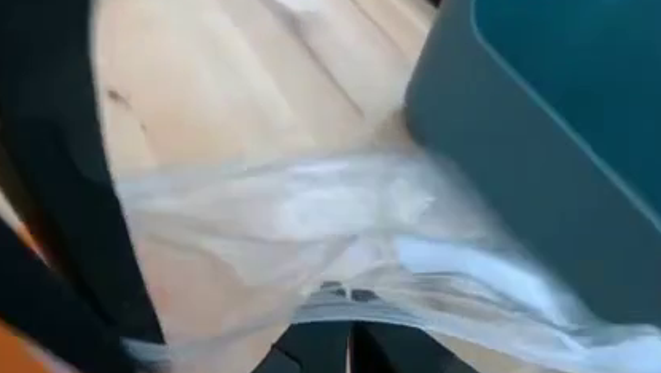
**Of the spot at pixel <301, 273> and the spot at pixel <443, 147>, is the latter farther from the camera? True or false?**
true

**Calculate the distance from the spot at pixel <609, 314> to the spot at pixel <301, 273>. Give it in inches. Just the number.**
5.3

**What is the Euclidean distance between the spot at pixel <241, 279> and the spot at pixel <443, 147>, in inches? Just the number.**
5.9

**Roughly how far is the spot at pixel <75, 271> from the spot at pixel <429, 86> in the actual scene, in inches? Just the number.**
9.7

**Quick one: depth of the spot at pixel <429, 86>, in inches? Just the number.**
11.7

